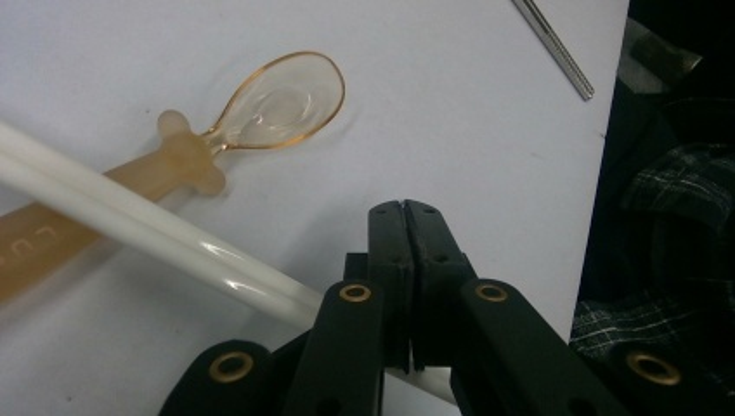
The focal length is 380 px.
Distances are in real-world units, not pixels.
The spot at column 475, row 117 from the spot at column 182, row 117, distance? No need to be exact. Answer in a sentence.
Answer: I get 12 cm.
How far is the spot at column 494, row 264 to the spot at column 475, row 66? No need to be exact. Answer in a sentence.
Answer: It comes to 10 cm.
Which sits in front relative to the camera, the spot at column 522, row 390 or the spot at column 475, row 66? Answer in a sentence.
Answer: That's the spot at column 522, row 390.
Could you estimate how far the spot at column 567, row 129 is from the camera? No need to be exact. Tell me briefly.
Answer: About 18 cm.
